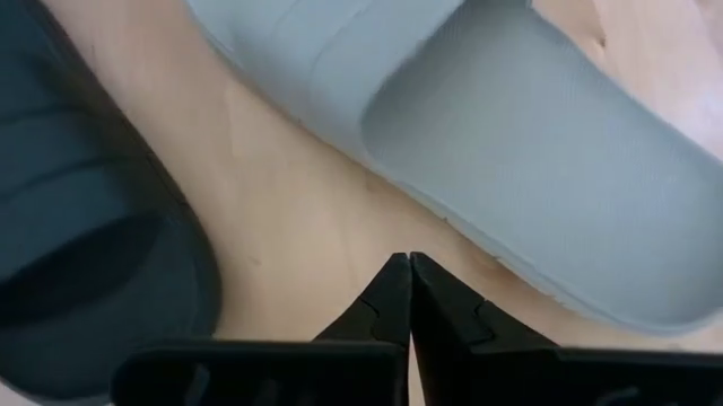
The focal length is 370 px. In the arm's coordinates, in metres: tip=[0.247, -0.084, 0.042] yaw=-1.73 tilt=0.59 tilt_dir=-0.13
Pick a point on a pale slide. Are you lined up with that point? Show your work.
Pale slide: at (510, 147)
Spot straight below the gripper: (390, 278)
Error right in the image ≈ 0.058 m
Error up in the image ≈ 0.061 m
Image right, in the arm's axes = (cos(yaw), sin(yaw)) = (cos(-1.73), sin(-1.73)) = (-0.159, -0.987)
Image up, in the arm's axes = (-sin(yaw), cos(yaw)) = (0.987, -0.159)
Move = error right · image right + error up · image up = 0.058 · (-0.159, -0.987) + 0.061 · (0.987, -0.159) = (0.051, -0.067) m
Target = tip + move = (0.247, -0.084) + (0.051, -0.067) = (0.298, -0.151) m
Length of the move = √(0.051² + (-0.067)²) = 0.084 m
Lined up (within 0.02 m)? 0.084 ≥ 0.02, so no
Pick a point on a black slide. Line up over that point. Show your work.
Black slide: at (78, 248)
Spot straight below the gripper: (390, 278)
Error right in the image ≈ -0.111 m
Error up in the image ≈ 0.008 m
Image right, in the arm's axes = (cos(yaw), sin(yaw)) = (cos(-1.73), sin(-1.73)) = (-0.159, -0.987)
Image up, in the arm's axes = (-sin(yaw), cos(yaw)) = (0.987, -0.159)
Move = error right · image right + error up · image up = -0.111 · (-0.159, -0.987) + 0.008 · (0.987, -0.159) = (0.026, 0.108) m
Target = tip + move = (0.247, -0.084) + (0.026, 0.108) = (0.273, 0.024) m
Length of the move = √(0.026² + 0.108²) = 0.111 m
Lined up before moving (within 0.02 m)? 0.111 ≥ 0.02, so no
